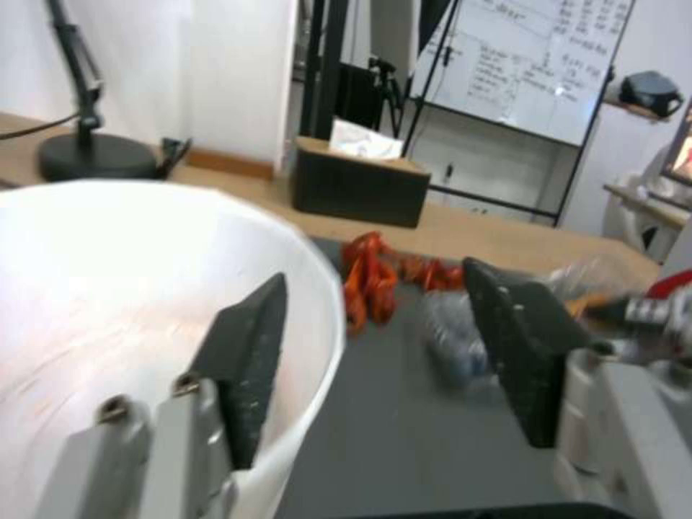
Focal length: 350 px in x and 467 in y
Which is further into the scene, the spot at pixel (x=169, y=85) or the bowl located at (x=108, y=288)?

spot at pixel (x=169, y=85)

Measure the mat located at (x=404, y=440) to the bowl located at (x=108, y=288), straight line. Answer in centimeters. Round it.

24

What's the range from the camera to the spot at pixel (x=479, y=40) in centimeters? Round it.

235

